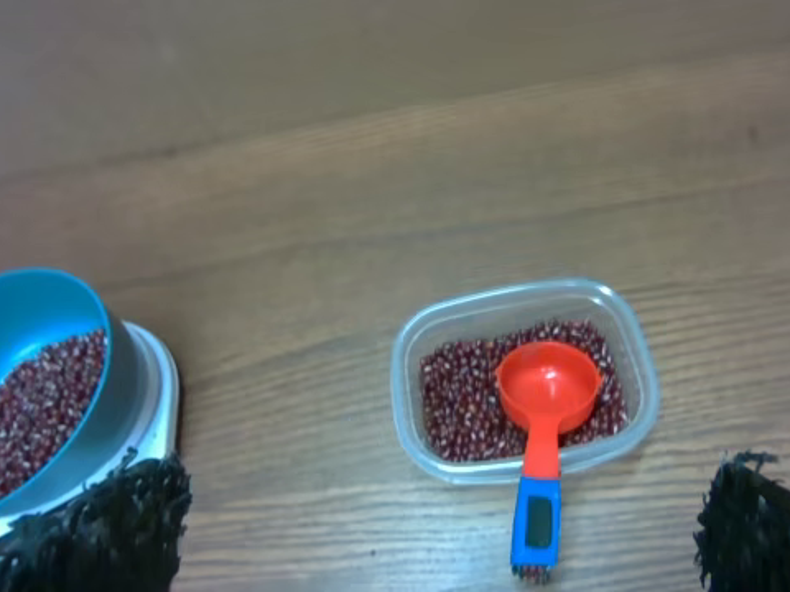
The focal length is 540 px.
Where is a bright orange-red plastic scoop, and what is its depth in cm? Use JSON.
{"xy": [548, 377], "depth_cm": 36.7}
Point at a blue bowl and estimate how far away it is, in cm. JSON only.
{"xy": [30, 306], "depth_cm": 39.4}
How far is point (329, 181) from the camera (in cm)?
51.7
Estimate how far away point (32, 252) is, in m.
0.520
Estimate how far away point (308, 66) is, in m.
0.497
